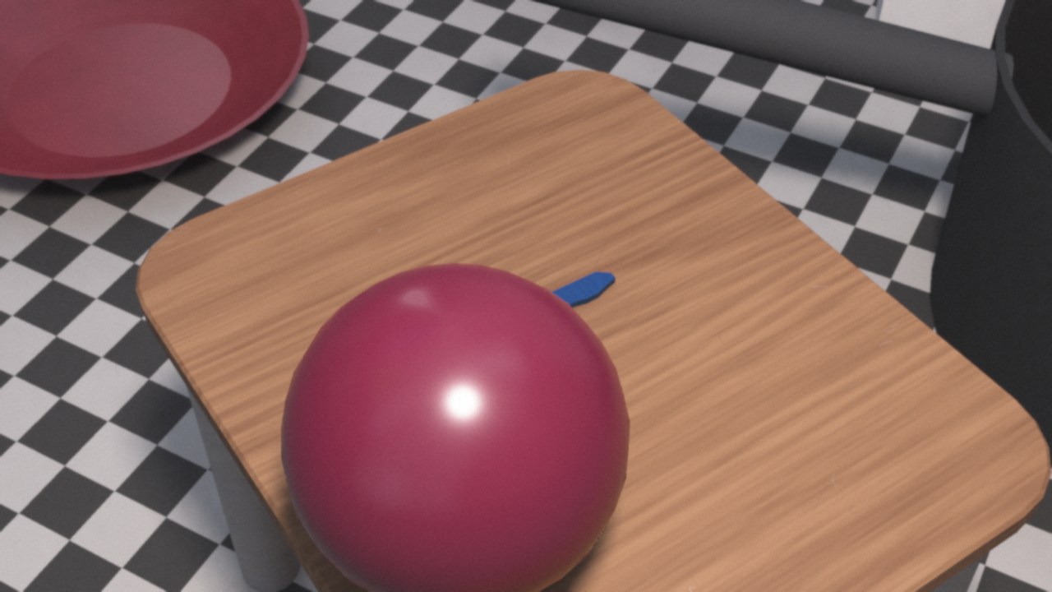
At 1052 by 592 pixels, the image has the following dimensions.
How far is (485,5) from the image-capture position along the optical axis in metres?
0.658

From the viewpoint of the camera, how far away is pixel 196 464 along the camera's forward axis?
0.462 metres

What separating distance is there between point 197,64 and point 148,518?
0.253 meters

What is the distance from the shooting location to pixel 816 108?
0.599 metres

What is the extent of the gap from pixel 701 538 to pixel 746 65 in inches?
15.20

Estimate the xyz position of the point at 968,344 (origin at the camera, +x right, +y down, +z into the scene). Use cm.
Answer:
(16.0, 1.7, 47.5)

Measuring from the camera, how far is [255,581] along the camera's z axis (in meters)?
0.422

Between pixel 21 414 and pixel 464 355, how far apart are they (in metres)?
0.307

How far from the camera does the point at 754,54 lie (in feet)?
1.438

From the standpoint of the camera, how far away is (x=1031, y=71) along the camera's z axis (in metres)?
0.511

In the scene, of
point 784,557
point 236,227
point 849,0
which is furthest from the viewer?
point 849,0

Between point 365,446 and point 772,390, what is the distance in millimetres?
117

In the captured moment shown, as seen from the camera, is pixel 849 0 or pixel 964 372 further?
pixel 849 0

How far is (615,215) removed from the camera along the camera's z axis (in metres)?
0.347

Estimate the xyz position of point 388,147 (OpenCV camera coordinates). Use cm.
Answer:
(-3.8, -4.1, 36.6)

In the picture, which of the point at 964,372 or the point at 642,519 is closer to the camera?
the point at 642,519

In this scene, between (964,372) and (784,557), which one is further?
(964,372)

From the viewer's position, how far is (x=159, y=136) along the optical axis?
0.581 m

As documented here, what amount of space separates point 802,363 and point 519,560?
0.109 metres

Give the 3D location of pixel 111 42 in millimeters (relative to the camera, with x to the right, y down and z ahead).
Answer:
(-198, -121, 630)

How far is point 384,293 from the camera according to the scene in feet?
0.786

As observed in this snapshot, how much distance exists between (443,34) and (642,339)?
35.9 cm

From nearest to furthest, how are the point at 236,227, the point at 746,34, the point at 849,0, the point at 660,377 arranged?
the point at 660,377 < the point at 236,227 < the point at 746,34 < the point at 849,0
